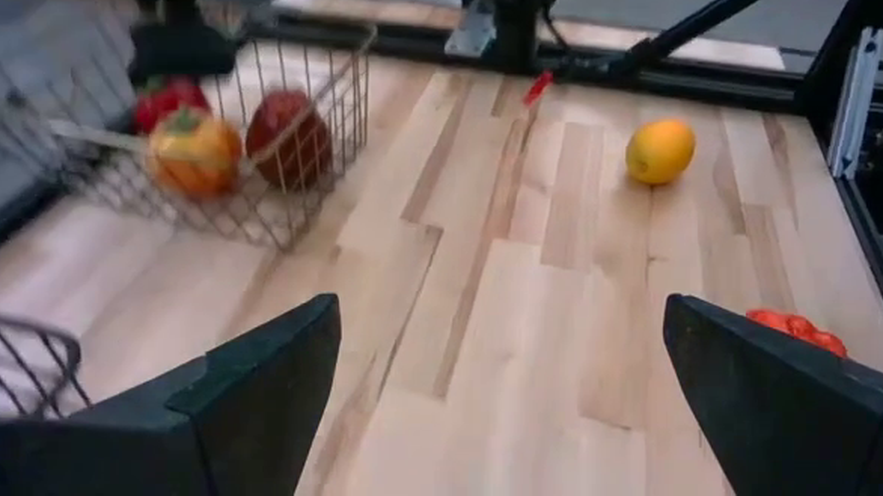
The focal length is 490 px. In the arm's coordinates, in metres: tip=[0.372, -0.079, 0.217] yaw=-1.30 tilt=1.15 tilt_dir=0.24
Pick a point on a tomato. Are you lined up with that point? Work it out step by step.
Tomato: pixel (193, 140)
Where the gripper would land, going straight down: below the image
Error right in the image: about -0.233 m
Error up in the image: about 0.289 m
Image right, in the arm's axes = (cos(yaw), sin(yaw)) = (cos(-1.30), sin(-1.30)) = (0.267, -0.964)
Image up, in the arm's axes = (-sin(yaw), cos(yaw)) = (0.964, 0.267)
Move = error right * image right + error up * image up = -0.233 * (0.267, -0.964) + 0.289 * (0.964, 0.267) = (0.216, 0.302) m
New position = tip + move = (0.372, -0.079) + (0.216, 0.302) = (0.588, 0.223) m
Distance to move = sqrt(0.216^2 + 0.302^2) = 0.371 m
Lined up (within 0.02 m)? 0.371 >= 0.02, so no
